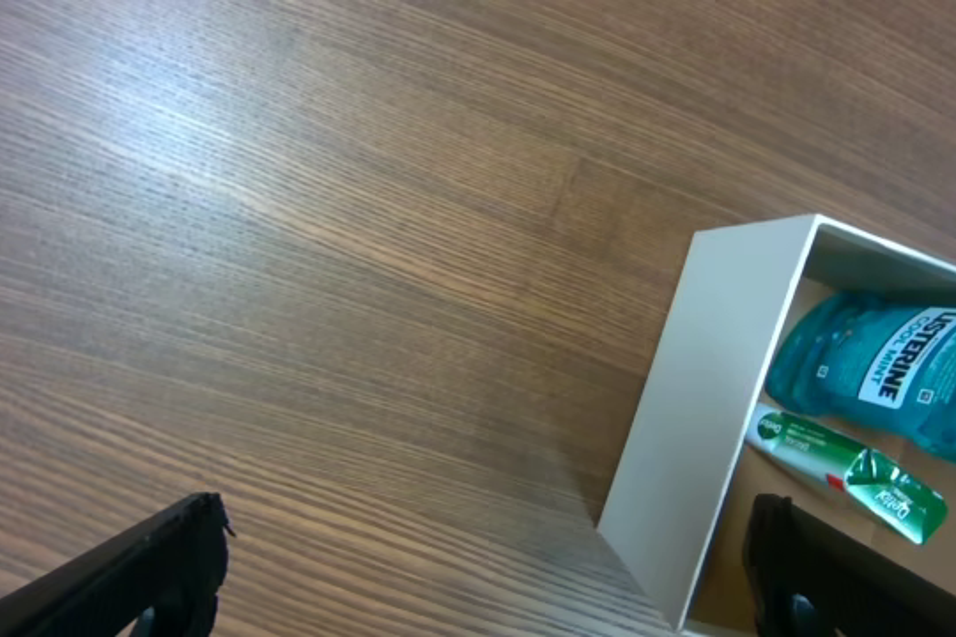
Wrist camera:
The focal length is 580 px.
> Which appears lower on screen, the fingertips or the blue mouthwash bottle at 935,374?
In the picture, the fingertips appear lower than the blue mouthwash bottle at 935,374.
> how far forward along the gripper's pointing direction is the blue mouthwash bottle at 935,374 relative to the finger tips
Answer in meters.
For the fingertips to be even with the blue mouthwash bottle at 935,374, the arm must advance 0.134 m.
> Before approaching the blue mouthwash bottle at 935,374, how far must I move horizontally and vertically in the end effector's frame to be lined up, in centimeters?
To center the blue mouthwash bottle at 935,374 on the tool axis, the gripper moves 18.8 cm to the right and 5.4 cm down.
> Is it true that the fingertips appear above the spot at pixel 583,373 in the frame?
No.
